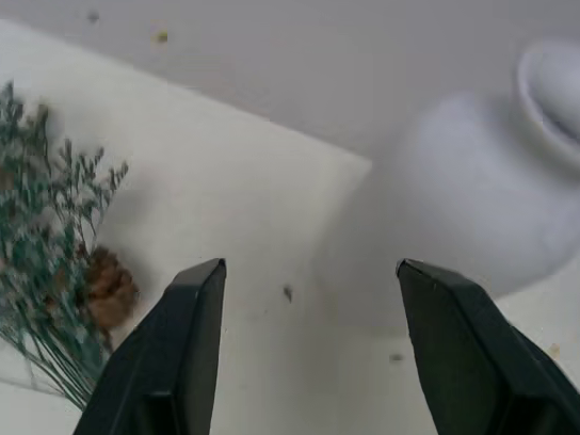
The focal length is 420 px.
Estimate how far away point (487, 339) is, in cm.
6.7
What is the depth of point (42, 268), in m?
0.181
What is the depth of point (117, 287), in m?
0.197
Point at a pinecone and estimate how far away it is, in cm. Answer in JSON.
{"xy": [112, 299], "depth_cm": 19.2}
